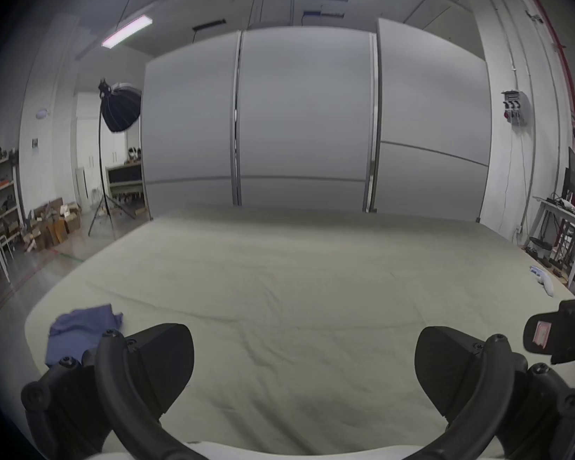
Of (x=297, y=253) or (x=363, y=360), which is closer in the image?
(x=363, y=360)

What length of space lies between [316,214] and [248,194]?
69.9 centimetres

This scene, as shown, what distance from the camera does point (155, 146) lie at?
4.688 feet

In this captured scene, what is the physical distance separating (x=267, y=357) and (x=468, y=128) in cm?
203.5

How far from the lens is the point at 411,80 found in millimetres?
1009

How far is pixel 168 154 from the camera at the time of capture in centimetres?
144.7

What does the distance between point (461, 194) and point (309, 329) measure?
70.82 inches

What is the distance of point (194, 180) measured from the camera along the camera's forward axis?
1507mm

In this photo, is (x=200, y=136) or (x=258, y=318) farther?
(x=200, y=136)

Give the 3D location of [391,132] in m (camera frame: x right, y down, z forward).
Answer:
(0.738, -0.717, 1.191)

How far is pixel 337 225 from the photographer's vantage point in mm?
848

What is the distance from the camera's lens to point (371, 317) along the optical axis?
0.37 meters

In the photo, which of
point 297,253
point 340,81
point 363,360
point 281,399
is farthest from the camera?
point 340,81

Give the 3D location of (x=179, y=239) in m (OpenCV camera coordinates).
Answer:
(-0.419, 0.036, 0.701)

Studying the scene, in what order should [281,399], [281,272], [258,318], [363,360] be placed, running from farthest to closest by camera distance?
[281,272] → [258,318] → [363,360] → [281,399]

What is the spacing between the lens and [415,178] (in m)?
1.29

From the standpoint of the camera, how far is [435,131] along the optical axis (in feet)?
3.68

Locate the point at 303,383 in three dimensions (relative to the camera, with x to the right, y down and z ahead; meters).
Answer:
(0.019, 0.238, 0.249)

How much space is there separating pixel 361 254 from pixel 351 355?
1.218 feet

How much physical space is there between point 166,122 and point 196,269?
153.1cm

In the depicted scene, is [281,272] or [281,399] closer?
[281,399]

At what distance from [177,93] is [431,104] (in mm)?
2031

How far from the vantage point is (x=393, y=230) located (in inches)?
31.57
